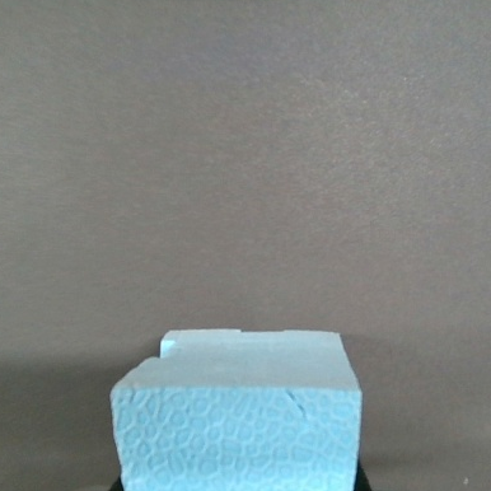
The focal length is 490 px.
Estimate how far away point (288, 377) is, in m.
0.134
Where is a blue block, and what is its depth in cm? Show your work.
Location: (237, 425)
Edge pixels: (121, 463), (356, 463)
Size in pixels = 356 - 121 = 235 px
True size ≈ 5.8 cm
Depth = focal length * true size / size in pixels = 490 * 5.8 / 235 = 12.1 cm
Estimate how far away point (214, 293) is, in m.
0.183
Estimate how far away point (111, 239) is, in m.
0.179
